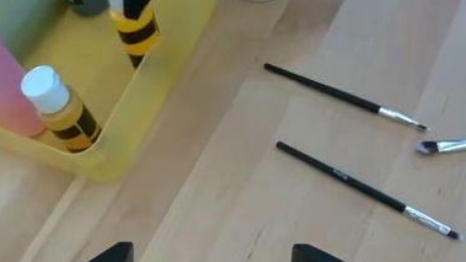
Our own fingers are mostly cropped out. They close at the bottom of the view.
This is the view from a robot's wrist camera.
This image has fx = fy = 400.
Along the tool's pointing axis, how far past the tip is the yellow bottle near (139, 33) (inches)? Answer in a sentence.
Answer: Along the gripper's pointing direction, the yellow bottle near (139, 33) lies ahead of the fingertips by 9.8 inches.
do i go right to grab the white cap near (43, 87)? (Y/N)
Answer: N
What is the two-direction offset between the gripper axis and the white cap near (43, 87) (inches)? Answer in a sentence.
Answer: To center the white cap near (43, 87) on the tool axis, the gripper moves 4.0 inches to the left and 1.1 inches up.
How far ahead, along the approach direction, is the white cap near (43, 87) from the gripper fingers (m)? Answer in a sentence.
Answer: The along-axis distance from the fingertips to the white cap near (43, 87) works out to 0.183 meters.
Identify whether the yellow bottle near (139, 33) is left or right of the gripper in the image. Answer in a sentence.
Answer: Measured against the claw, the yellow bottle near (139, 33) lies left.
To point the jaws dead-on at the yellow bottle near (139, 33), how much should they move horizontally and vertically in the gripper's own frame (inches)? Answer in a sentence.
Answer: The sideways and vertical offset from the gripper's axis to the yellow bottle near (139, 33) is 1.6 inches to the left and 2.6 inches up.
